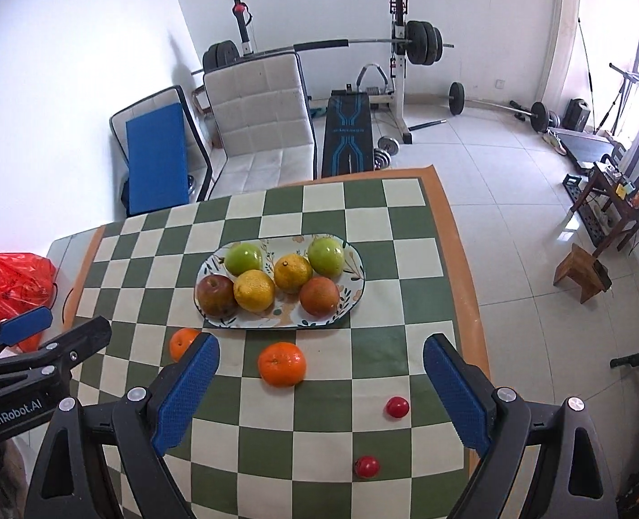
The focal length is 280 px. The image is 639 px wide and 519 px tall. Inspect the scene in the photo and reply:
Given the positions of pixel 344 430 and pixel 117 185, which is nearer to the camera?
pixel 344 430

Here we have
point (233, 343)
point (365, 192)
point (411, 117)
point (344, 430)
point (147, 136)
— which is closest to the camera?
point (344, 430)

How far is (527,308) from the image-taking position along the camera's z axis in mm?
1035

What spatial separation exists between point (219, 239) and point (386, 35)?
6.486 feet

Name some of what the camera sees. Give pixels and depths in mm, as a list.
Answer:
- oval floral plate (356,283): 408 mm

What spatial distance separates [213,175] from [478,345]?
3.990ft

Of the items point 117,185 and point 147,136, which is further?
point 117,185

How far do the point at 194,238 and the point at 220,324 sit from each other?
0.220m

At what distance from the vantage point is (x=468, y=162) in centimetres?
156.9

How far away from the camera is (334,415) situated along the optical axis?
332mm

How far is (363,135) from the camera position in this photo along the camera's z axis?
1.525 m

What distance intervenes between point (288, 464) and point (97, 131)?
1.361 m

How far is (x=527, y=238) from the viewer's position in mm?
1225

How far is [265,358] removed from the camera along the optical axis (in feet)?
1.120

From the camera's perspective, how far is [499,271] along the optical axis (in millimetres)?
1155

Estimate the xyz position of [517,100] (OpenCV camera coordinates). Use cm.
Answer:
(186.7, -149.8, 179.7)

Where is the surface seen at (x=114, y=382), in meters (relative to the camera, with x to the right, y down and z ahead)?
(-0.386, 0.232, 0.379)

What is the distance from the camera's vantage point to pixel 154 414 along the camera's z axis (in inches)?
2.47
